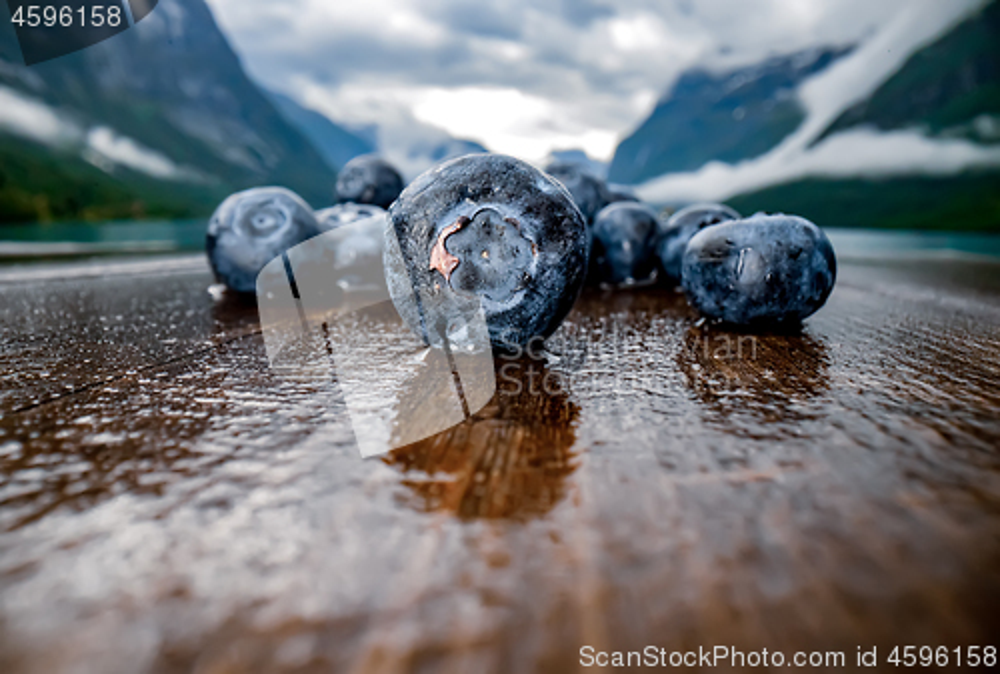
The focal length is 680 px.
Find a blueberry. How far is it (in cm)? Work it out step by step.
Position in the image: (487, 249)
Edge pixels: (387, 235), (585, 263)
Size in pixels = √((585 - 387)² + (263 - 235)²) = 200 px
Physical size ≈ 1.6 cm
Depth = focal length × physical size / size in pixels = 680 × 1.6 / 200 = 5.4 cm
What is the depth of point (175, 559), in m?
0.028
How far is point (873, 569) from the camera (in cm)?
2.8
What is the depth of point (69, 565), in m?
0.028
